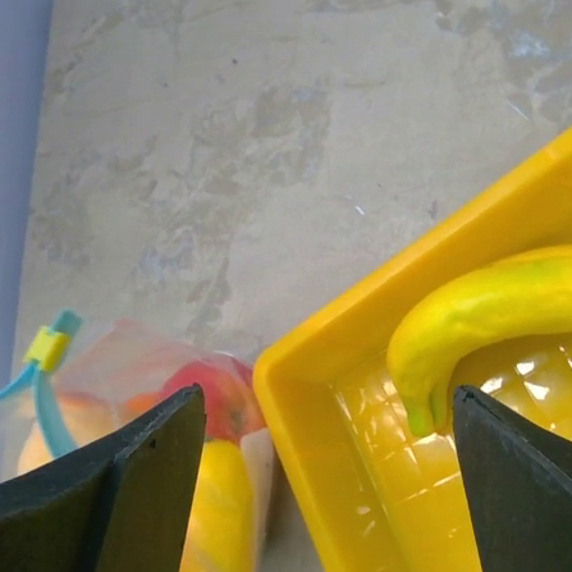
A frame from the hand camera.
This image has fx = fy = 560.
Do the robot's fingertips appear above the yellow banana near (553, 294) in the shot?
no
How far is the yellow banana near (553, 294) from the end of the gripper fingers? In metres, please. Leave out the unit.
0.130
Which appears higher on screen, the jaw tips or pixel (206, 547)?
the jaw tips
